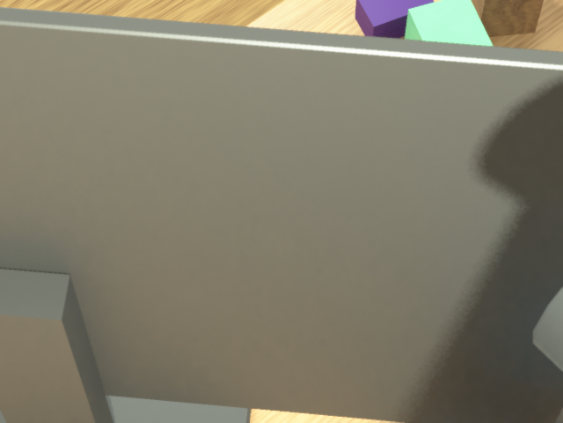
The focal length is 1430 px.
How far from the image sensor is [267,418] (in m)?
0.982

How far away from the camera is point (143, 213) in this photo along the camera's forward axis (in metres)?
0.660

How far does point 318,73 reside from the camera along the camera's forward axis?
1.790ft

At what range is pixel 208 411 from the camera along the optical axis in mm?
973

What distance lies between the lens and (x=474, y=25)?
1070mm

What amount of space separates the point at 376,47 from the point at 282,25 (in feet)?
2.012

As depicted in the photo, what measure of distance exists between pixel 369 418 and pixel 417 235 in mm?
239

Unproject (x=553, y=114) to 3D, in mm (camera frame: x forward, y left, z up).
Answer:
(554, -105, 38)

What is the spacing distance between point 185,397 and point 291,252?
0.706ft

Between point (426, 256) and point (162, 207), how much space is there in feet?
0.411

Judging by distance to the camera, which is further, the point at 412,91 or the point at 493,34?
the point at 493,34

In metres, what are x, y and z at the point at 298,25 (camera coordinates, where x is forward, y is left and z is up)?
(1.138, -0.014, 0.147)

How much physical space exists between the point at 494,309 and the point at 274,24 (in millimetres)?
481

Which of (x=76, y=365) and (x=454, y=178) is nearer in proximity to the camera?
(x=454, y=178)

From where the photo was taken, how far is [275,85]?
55.5 centimetres

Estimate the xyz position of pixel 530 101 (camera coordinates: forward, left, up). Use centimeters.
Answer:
(54.9, -9.5, 4.2)

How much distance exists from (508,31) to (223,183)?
55.6cm

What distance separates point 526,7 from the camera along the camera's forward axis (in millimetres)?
1103

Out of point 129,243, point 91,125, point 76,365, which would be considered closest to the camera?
point 91,125

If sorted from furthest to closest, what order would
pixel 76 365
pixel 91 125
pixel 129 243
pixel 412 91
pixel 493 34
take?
pixel 493 34 → pixel 76 365 → pixel 129 243 → pixel 91 125 → pixel 412 91

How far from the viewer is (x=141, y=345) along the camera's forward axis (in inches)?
31.45

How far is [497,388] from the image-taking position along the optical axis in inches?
31.61

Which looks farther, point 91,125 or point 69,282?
point 69,282
